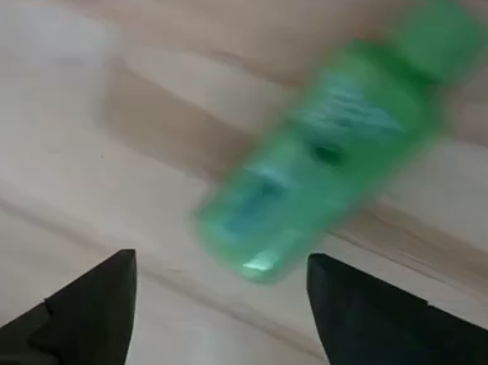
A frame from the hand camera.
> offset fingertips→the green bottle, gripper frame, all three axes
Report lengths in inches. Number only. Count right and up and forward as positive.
[+1.2, +1.4, +0.5]
